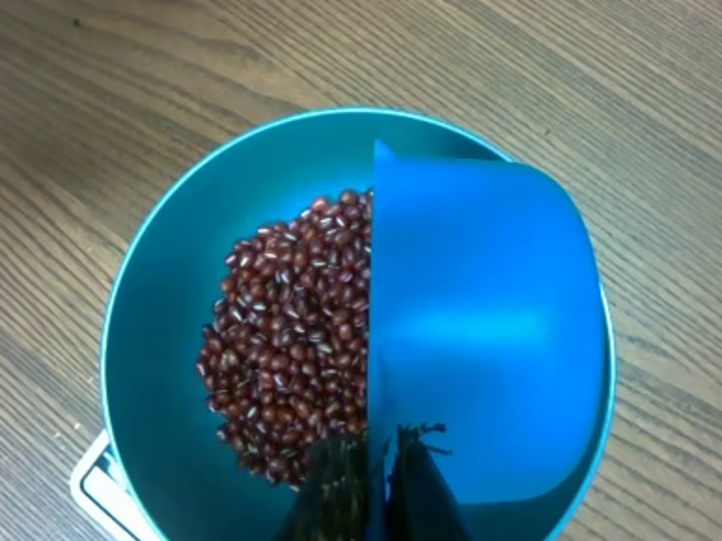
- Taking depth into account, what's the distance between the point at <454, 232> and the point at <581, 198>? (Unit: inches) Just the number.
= 8.1
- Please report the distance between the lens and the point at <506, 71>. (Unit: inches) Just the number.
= 12.1
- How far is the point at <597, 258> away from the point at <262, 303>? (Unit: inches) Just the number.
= 6.5
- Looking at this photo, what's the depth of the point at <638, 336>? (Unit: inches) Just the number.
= 11.4
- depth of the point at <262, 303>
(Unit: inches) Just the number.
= 9.6
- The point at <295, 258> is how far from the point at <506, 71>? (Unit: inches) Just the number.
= 6.1
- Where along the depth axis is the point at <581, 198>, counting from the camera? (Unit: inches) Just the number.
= 11.7
